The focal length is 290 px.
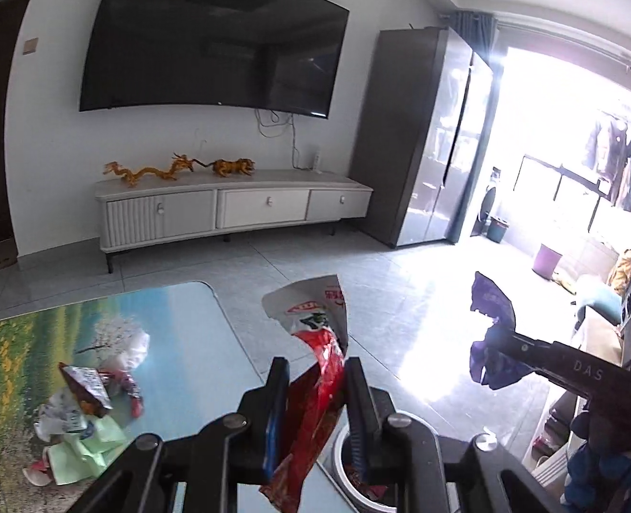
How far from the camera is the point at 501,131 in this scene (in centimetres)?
238.5

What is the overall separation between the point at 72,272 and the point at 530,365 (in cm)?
175.7

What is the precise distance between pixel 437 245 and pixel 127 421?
263.7cm

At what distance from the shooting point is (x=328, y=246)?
1.965 meters

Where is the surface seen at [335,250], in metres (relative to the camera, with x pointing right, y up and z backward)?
(0.128, 0.041, -1.932)

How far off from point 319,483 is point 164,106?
1.698 meters

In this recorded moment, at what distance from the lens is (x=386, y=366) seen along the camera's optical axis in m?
1.058

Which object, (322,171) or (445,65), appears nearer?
(445,65)

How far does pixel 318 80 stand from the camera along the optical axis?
173.0cm

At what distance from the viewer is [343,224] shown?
2.410 metres

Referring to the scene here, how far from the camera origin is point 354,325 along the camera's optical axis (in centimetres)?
126.4

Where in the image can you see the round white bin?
(369, 485)

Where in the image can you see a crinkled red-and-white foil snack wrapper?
[316, 373]

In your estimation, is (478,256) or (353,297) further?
(478,256)

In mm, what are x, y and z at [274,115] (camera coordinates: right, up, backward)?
(-264, 930, -1744)

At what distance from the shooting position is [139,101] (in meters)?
1.153

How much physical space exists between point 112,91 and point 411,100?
73.16 inches

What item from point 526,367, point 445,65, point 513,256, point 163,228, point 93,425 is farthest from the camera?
point 513,256

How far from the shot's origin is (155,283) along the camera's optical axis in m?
1.244
